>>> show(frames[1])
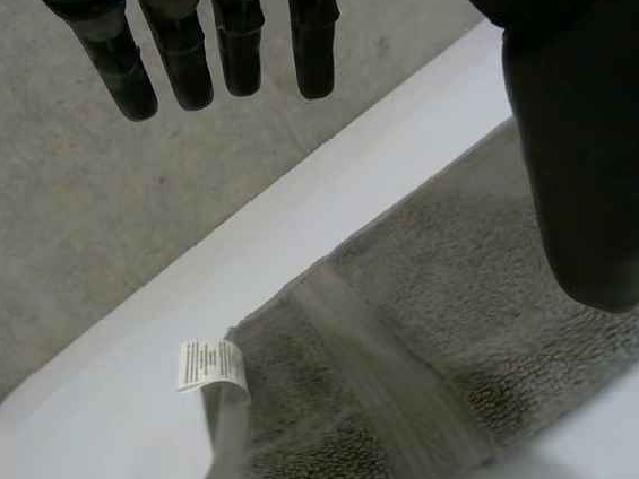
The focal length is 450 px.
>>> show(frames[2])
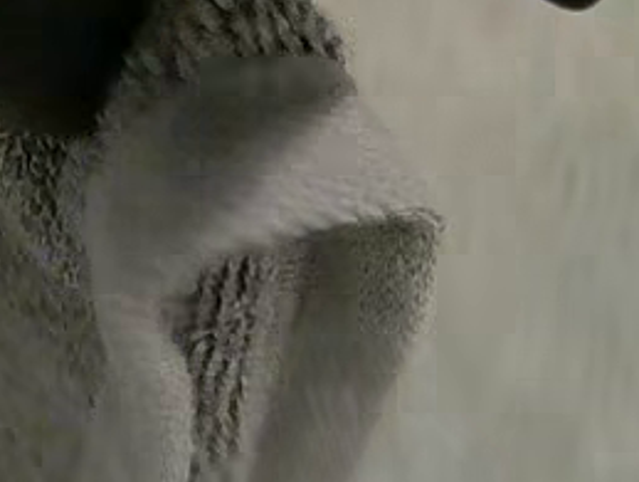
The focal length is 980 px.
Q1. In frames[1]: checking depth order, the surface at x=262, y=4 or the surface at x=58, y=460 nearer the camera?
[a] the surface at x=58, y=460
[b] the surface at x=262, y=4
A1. a

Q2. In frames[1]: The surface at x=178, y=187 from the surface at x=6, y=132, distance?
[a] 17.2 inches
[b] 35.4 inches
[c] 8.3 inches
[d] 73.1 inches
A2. c

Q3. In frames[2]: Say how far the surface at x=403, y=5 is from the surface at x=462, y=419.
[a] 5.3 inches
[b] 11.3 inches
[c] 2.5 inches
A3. b

